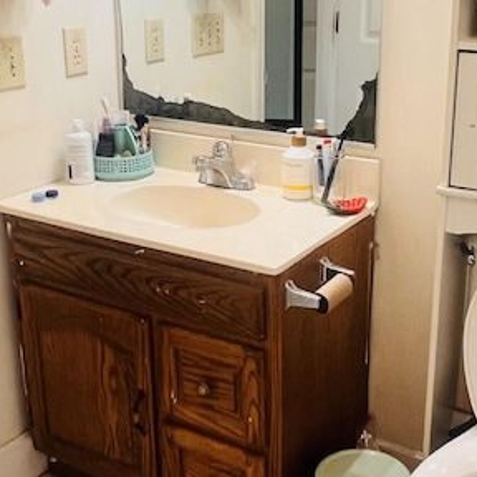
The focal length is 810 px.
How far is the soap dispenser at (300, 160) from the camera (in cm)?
194.2
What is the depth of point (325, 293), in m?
1.601
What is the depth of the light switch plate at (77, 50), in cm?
212.9
